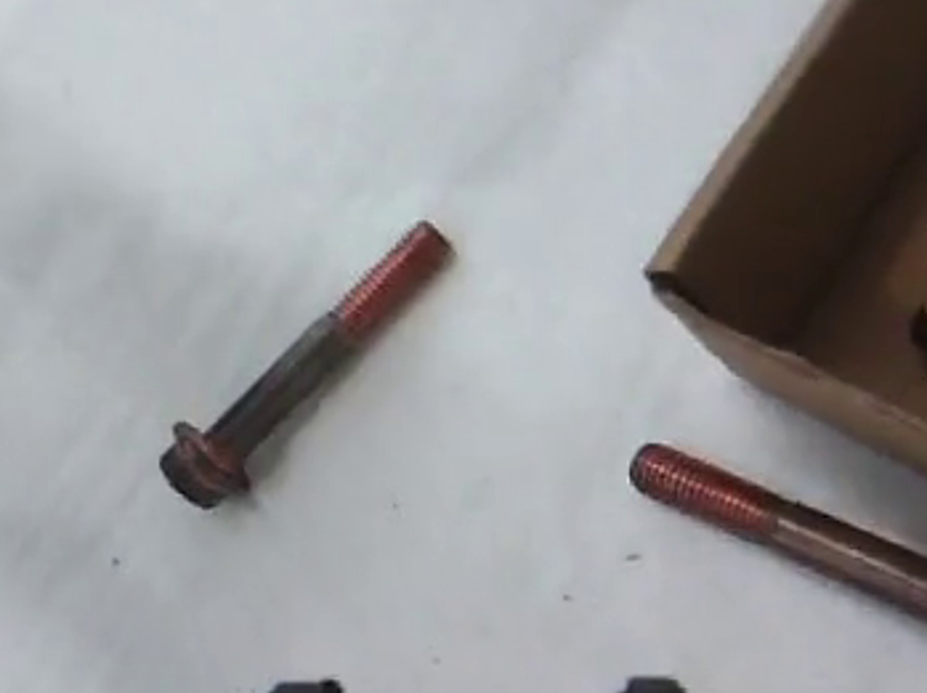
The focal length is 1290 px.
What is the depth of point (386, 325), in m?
0.254
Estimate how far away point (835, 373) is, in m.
0.213
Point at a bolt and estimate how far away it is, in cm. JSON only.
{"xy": [205, 458], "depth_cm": 25.1}
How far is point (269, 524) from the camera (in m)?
0.253
